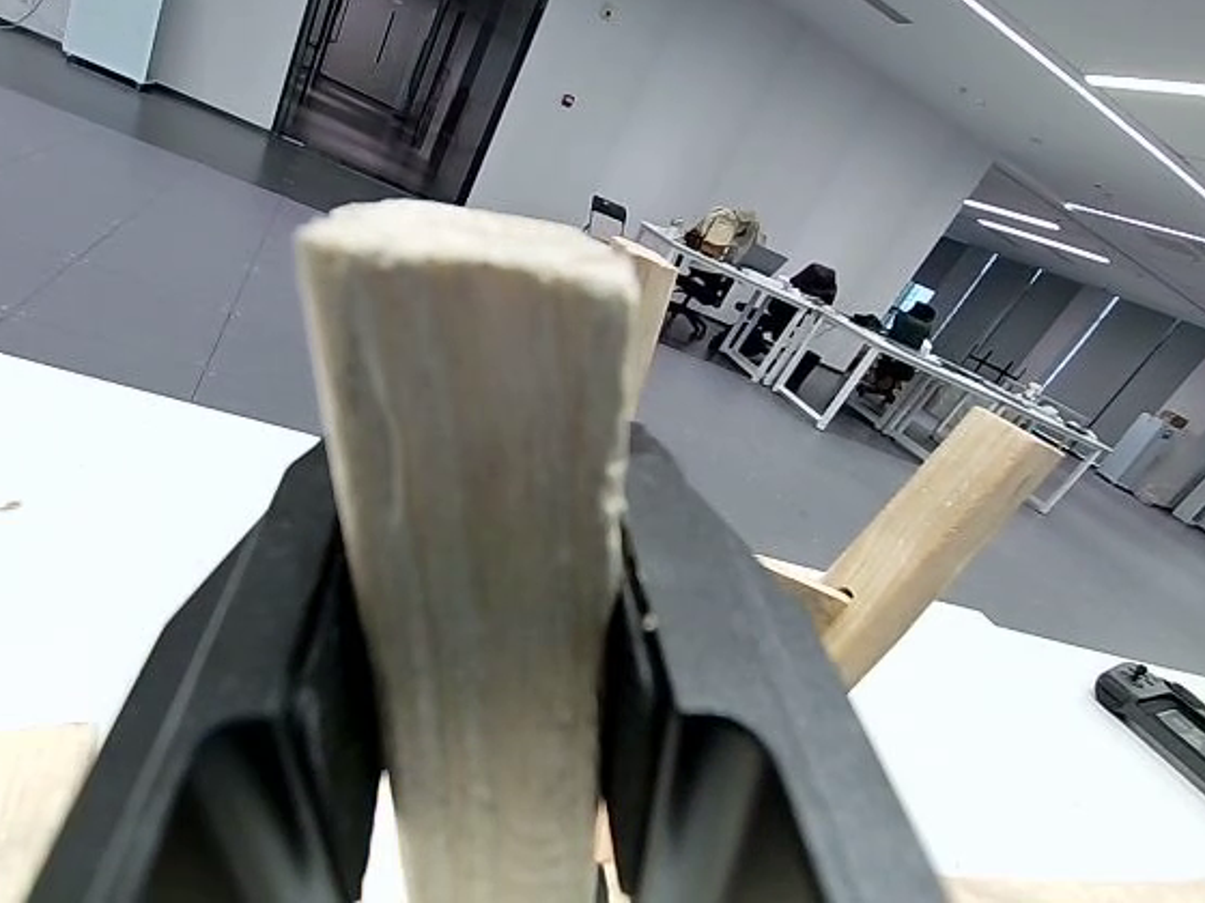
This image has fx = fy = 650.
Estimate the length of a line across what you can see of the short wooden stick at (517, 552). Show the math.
Physical size ≈ 2.5 cm
Edges: (347, 552), (618, 552)
Size in pixels = 618 - 347 = 271 px
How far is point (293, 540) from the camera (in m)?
0.064
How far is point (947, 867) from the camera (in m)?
0.373
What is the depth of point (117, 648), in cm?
27.6
